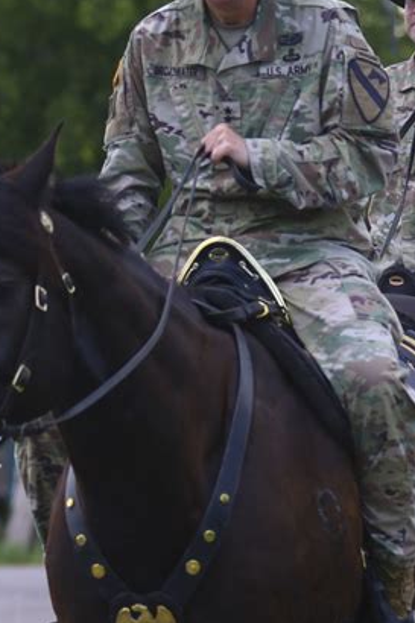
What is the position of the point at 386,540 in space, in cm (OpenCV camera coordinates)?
(52, 66, 1202)

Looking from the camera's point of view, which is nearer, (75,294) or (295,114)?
(75,294)

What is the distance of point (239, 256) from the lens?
12.3 meters

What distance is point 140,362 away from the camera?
432 inches

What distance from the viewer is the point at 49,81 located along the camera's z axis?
5698 centimetres

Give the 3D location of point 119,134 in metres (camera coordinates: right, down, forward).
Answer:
(-0.28, -0.56, 13.08)

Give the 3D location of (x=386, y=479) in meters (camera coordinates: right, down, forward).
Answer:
(0.52, 0.48, 12.00)

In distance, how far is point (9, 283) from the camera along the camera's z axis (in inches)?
388

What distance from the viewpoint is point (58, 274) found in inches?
406

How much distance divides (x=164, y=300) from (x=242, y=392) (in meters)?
0.37

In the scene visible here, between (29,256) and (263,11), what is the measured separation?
2884 mm

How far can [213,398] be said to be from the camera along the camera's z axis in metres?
11.4

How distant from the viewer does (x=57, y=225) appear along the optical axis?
34.4 feet

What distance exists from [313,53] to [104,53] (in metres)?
44.0

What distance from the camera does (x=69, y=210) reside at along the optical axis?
10.8 meters

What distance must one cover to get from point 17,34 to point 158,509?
46.0 m

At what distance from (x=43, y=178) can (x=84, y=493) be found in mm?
1318

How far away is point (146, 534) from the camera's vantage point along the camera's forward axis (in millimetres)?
11091

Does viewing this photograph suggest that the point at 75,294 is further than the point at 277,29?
No

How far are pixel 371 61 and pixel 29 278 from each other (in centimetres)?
289
